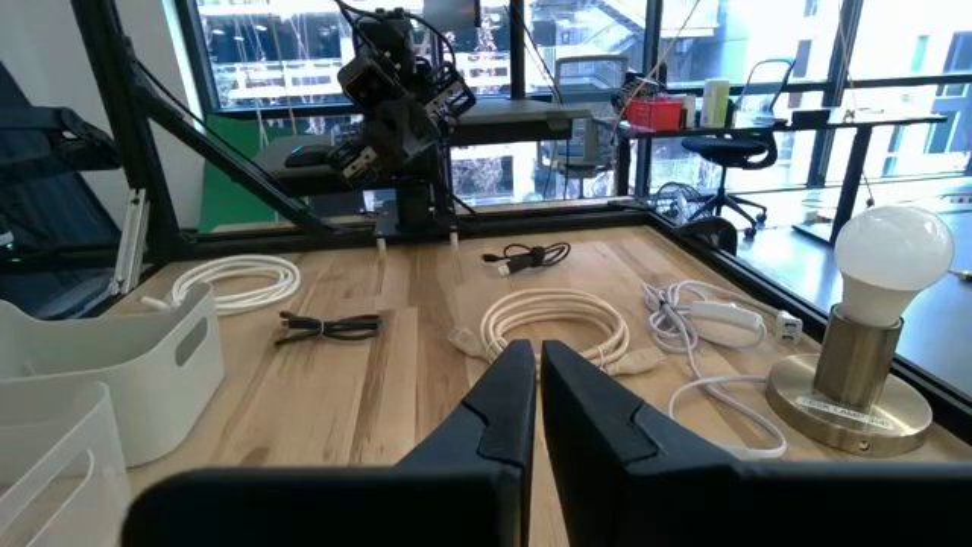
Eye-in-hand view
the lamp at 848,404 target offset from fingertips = Right: 23.4 cm, down: 14.8 cm, forward: 19.0 cm.
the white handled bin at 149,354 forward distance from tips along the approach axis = 18.0 cm.
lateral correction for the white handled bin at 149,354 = Left.
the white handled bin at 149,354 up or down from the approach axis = Down.
